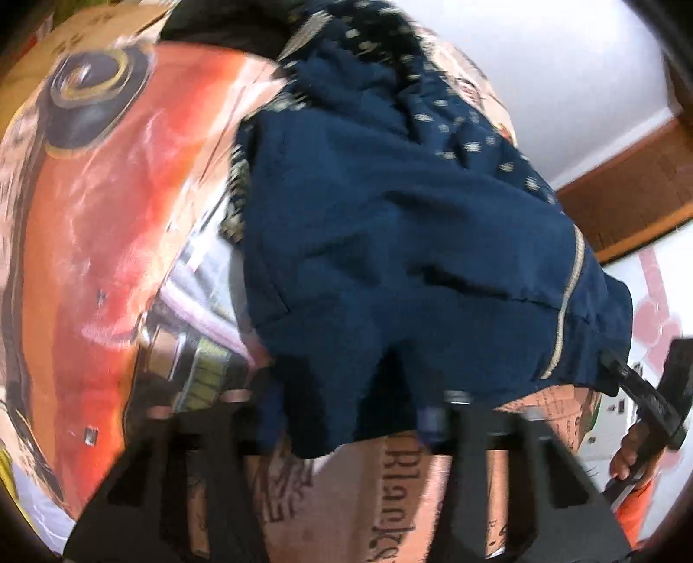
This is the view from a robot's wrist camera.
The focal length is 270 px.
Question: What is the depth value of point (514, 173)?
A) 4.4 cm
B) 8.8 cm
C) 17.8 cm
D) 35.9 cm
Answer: C

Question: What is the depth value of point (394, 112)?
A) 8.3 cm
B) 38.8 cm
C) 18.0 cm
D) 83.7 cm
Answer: C

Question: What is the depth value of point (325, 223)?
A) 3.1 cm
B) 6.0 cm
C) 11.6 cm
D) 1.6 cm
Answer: C

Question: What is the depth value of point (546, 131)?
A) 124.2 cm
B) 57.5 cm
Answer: A

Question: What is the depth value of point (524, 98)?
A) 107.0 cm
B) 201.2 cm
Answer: A

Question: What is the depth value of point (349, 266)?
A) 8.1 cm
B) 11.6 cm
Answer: B

